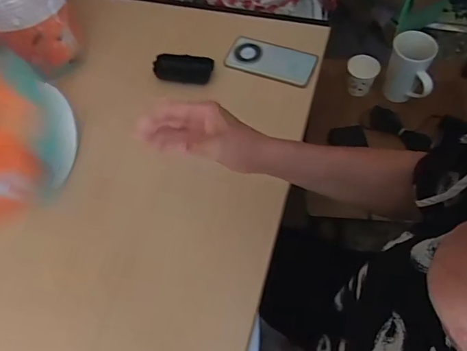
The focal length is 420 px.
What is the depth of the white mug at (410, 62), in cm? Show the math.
Edge pixels: (419, 30), (403, 102)
Physical size across the view ≈ 16.5 cm
Apparent size = sqrt((419 - 403)^2 + (102 - 30)^2) = 74 px
Distance = focal length * physical size / apparent size = 420 * 16.5 / 74 = 93.6 cm
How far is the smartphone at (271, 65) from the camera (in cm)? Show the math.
Edge pixels: (230, 49), (312, 72)
Physical size across the view ≈ 16.1 cm
Apparent size = sqrt((312 - 230)^2 + (72 - 49)^2) = 85 px
Distance = focal length * physical size / apparent size = 420 * 16.1 / 85 = 79.6 cm
